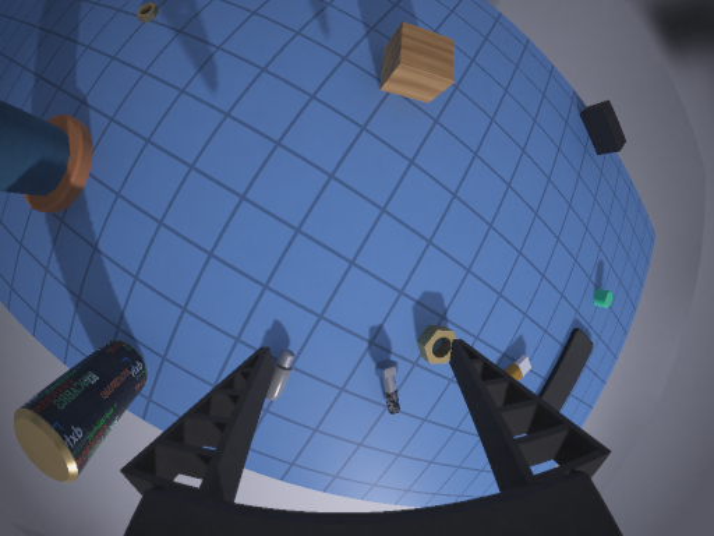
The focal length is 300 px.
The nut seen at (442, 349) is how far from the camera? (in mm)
266 mm
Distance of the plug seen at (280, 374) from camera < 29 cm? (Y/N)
Y
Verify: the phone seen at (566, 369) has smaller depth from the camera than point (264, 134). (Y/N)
N
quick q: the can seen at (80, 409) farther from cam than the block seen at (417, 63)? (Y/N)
N
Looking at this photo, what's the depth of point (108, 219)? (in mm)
186 mm
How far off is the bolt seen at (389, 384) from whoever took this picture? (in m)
0.247 m
